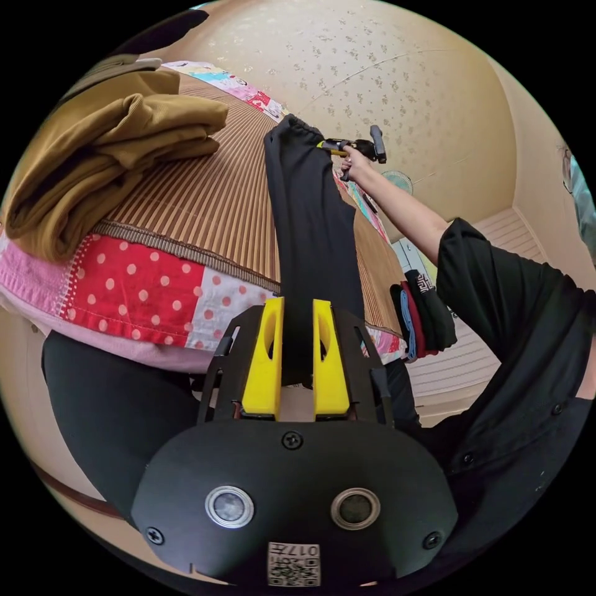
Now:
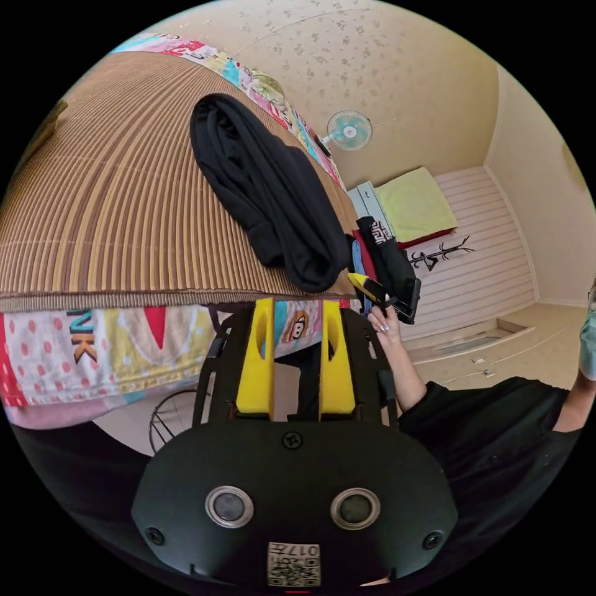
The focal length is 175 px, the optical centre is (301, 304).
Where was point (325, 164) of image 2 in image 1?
[374, 222]
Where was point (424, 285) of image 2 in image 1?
[463, 335]
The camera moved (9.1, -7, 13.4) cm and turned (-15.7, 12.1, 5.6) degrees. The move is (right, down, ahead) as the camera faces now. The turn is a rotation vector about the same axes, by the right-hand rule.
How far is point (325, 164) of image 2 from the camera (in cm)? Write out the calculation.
In image 1: (374, 222)
Lens distortion: too large to triangulate
Estimated depth ≈ 105.3 cm
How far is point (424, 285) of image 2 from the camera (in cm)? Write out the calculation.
In image 1: (463, 335)
Lens distortion: too large to triangulate
Estimated depth ≈ 225.6 cm
